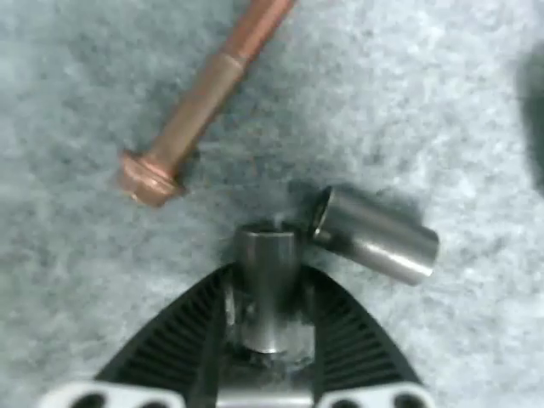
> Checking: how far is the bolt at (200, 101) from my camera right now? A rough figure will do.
About 117 mm
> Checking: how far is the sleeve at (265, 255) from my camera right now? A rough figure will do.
About 113 mm
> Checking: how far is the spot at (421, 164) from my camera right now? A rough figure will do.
About 129 mm
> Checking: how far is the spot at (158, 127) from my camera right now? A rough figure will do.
About 129 mm
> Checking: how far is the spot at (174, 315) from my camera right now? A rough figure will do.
About 99 mm
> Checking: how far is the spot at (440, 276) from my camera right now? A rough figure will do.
About 138 mm
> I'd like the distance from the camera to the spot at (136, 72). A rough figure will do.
About 125 mm
